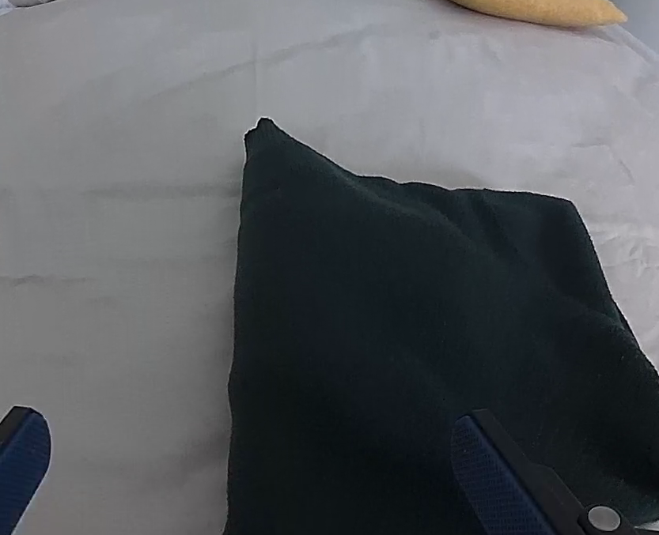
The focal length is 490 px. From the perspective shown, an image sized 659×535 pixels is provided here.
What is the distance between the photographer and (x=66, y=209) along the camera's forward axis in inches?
13.66

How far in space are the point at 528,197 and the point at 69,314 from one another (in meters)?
0.346

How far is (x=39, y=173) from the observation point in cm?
37.9

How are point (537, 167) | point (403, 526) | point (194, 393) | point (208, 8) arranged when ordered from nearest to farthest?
point (403, 526) < point (194, 393) < point (537, 167) < point (208, 8)

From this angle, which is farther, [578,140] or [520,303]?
[578,140]

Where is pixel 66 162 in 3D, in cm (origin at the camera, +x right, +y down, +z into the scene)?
(-23.6, -9.8, 39.3)

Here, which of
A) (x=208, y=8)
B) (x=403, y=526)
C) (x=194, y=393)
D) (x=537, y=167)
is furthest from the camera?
(x=208, y=8)

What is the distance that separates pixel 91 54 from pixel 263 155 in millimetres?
429

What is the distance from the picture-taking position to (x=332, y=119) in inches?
18.47

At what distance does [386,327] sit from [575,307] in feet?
0.416

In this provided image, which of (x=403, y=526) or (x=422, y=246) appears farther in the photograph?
(x=422, y=246)

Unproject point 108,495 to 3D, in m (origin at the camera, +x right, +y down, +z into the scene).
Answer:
(-0.105, 0.114, 0.204)

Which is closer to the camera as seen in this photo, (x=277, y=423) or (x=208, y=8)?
(x=277, y=423)

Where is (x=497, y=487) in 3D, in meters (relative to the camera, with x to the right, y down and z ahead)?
(0.037, 0.045, 0.092)

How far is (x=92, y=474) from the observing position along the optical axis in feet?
0.689

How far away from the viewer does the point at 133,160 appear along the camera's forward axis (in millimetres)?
399

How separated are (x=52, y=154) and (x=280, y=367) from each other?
0.341 m

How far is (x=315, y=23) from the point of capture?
0.690 metres

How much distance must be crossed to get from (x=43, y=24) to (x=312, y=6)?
0.485m

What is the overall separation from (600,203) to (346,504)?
38.0cm

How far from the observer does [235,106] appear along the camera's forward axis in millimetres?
480

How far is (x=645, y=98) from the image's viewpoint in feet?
2.105

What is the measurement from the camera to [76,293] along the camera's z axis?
29.1 cm
